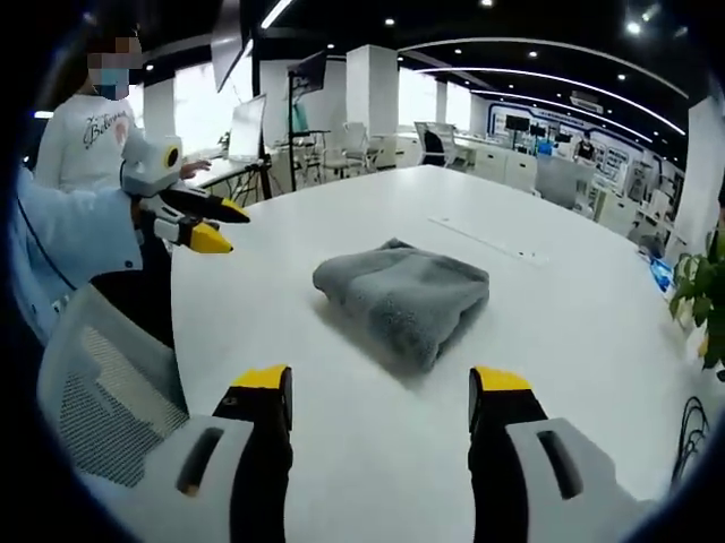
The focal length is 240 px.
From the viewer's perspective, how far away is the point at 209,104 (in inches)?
106.32

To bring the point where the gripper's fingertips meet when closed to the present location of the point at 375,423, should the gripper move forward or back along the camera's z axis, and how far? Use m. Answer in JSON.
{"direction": "forward", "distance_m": 0.056}

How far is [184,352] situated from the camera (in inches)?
8.92

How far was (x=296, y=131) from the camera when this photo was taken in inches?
66.43

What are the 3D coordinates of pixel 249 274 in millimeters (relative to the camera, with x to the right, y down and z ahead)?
(-215, 19, 374)

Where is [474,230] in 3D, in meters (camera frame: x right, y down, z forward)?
(0.231, -0.076, 0.513)

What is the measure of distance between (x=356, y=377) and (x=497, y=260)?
0.334 meters

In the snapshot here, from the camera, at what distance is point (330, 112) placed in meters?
4.192

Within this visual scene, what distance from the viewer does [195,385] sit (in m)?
0.192

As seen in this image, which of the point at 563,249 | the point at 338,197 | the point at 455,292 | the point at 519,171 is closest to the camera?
the point at 455,292

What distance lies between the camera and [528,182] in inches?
83.71

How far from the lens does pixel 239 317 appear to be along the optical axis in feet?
0.954

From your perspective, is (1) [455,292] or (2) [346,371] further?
(1) [455,292]

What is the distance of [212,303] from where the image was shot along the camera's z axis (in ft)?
1.015

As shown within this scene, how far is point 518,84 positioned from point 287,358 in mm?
7699

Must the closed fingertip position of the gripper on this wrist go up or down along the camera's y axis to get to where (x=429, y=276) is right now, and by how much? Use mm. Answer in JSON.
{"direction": "up", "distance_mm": 38}

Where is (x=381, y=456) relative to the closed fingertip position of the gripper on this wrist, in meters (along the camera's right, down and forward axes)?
(-0.005, 0.111, 0.028)

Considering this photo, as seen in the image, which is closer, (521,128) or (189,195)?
(189,195)

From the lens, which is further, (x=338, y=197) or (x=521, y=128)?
(x=521, y=128)

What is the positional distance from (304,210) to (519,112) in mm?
7574

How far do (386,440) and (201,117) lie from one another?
189.07 inches

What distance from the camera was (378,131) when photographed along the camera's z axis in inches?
164.62

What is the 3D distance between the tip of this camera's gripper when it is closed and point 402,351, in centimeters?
10.8

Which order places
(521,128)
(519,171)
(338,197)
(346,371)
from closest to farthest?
(346,371) → (338,197) → (519,171) → (521,128)

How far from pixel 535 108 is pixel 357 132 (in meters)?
5.604

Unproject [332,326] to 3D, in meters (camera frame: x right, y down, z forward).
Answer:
(-0.051, 0.078, 0.286)

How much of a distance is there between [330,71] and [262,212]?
5.036 meters
